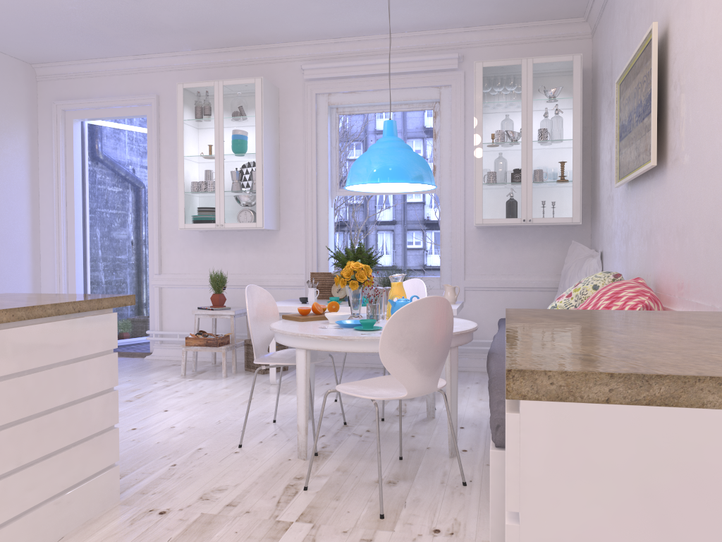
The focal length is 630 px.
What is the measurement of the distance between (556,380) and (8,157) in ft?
21.0

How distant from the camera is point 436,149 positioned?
5601mm

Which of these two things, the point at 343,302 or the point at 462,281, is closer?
the point at 343,302

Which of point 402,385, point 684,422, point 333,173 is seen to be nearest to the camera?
point 684,422

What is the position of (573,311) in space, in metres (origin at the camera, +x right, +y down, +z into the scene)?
(0.62, 0.12, 1.81)

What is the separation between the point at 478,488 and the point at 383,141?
2016 mm

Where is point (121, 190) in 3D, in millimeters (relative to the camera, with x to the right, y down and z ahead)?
(-2629, -879, 6868)

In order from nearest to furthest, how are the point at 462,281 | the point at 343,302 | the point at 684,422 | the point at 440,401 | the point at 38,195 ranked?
the point at 684,422, the point at 440,401, the point at 343,302, the point at 462,281, the point at 38,195

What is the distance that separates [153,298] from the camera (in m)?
6.18

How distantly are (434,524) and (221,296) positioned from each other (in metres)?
3.50

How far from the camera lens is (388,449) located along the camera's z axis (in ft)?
10.6

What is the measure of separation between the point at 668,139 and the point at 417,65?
303cm

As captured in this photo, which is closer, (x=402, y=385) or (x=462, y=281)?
(x=402, y=385)

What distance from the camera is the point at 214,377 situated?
5.14m

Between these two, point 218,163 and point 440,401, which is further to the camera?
point 218,163

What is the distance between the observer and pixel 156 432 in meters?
3.56

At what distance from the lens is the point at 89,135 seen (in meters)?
6.57

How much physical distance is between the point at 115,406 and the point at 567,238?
392cm

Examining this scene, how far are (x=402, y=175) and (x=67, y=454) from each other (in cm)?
218

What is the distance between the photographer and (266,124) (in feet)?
18.0

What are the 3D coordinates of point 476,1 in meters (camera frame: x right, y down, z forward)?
(0.88, -2.05, 4.76)

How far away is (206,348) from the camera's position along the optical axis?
518 centimetres

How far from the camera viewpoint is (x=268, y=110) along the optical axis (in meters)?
5.52
